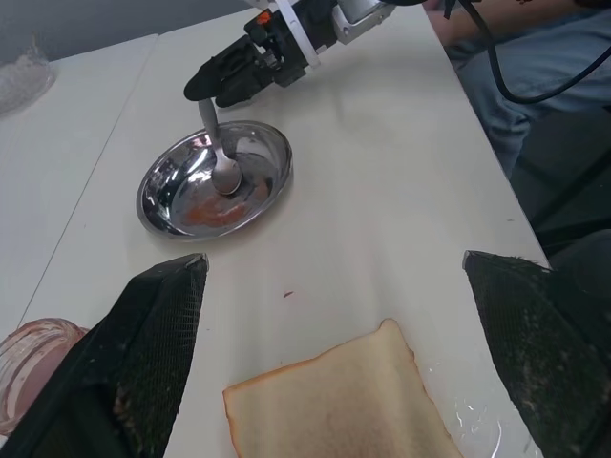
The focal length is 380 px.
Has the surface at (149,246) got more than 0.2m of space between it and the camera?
Yes.
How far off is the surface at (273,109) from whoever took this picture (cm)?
40.1cm.
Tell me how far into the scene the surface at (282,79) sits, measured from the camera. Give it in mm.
354mm.
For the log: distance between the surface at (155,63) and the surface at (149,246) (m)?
0.372m.
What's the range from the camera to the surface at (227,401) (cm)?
21.9cm.
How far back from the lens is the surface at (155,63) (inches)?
22.2in.
